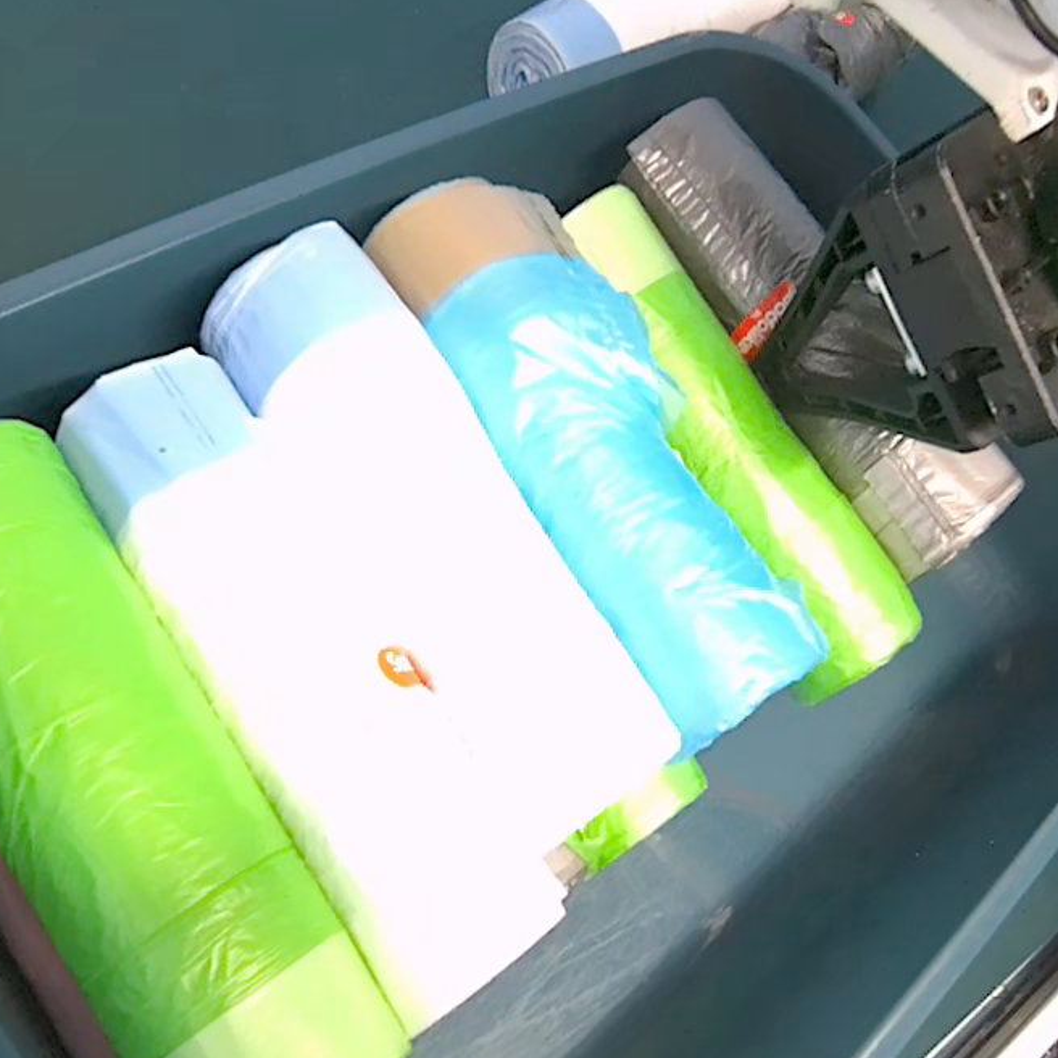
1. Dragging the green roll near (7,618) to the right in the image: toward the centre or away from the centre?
Toward the centre.
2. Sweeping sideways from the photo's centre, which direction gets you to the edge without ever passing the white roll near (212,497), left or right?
Right.
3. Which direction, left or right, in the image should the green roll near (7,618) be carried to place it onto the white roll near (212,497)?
Right.
